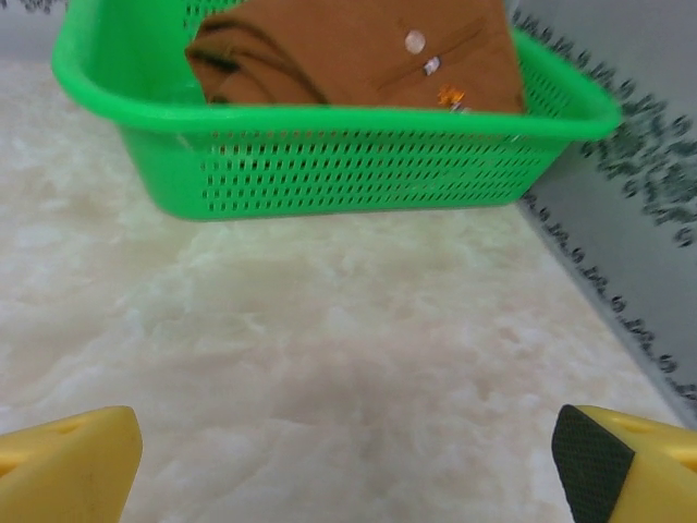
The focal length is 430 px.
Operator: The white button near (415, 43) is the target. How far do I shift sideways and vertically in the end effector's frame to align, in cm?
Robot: Shift 4.9 centimeters to the right and 8.4 centimeters up.
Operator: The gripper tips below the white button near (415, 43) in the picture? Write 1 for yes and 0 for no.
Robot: 1.
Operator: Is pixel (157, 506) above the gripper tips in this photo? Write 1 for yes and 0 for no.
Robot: 0.
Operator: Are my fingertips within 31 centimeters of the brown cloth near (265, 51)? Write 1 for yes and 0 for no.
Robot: 1
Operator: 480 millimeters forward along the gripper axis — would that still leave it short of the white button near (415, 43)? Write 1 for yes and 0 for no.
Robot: 0
